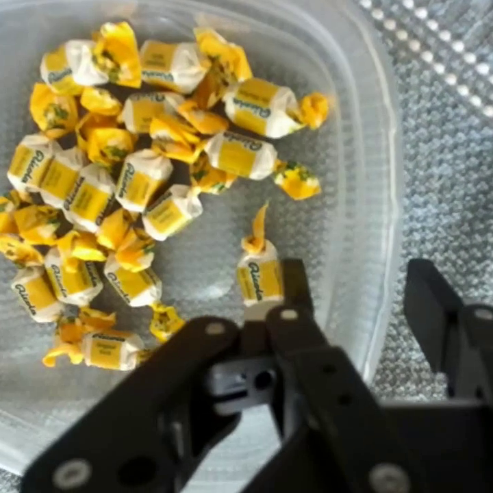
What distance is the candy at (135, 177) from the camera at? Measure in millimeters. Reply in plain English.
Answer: Seen from the camera, the candy at (135, 177) lies at a depth of 184 millimeters.
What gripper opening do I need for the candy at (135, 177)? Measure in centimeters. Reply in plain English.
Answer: The candy at (135, 177) measures 1.5 centimeters across.
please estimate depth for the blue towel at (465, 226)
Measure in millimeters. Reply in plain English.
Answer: The blue towel at (465, 226) has a depth from the camera of 180 millimeters.
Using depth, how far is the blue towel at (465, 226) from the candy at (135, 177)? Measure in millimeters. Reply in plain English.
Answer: Measured point to point, the blue towel at (465, 226) and the candy at (135, 177) are 121 millimeters apart.
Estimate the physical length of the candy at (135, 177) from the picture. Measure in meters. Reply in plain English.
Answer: In the real world, the longest dimension of the candy at (135, 177) is about 0.023 meters.
